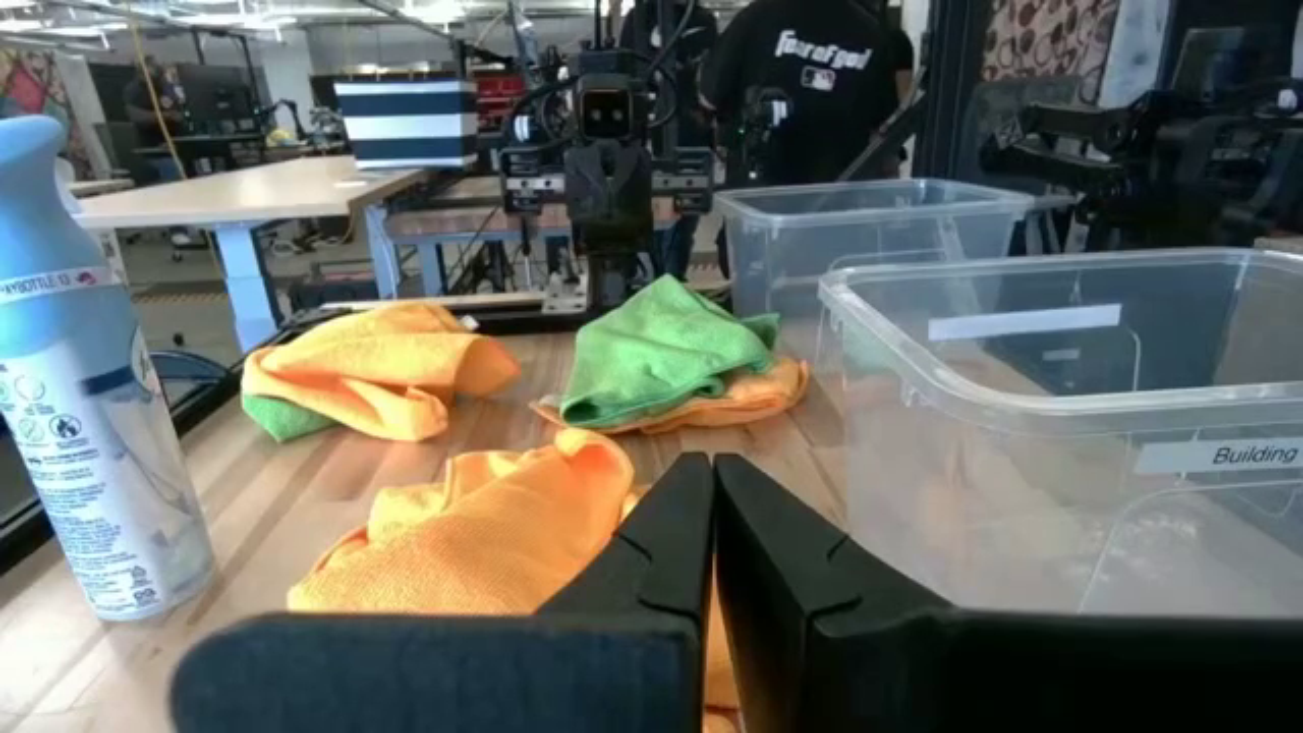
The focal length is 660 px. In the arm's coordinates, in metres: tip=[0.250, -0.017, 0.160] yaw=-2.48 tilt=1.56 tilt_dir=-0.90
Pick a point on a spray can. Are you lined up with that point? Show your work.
Spray can: pixel (84, 406)
Where the gripper would land, going straight down: below the image
Error right in the image ≈ -0.279 m
Error up in the image ≈ 0.178 m
Image right, in the arm's axes = (cos(yaw), sin(yaw)) = (cos(-2.48), sin(-2.48)) = (-0.789, -0.614)
Image up, in the arm's axes = (-sin(yaw), cos(yaw)) = (0.614, -0.789)
Move = error right × image right + error up × image up = -0.279 × (-0.789, -0.614) + 0.178 × (0.614, -0.789) = (0.329, 0.031) m
Goal = tip + move = (0.250, -0.017) + (0.329, 0.031) = (0.579, 0.014) m
Length of the move = √(0.329² + 0.031²) = 0.330 m
Lined up (within 0.02 m)? 0.330 ≥ 0.02, so no
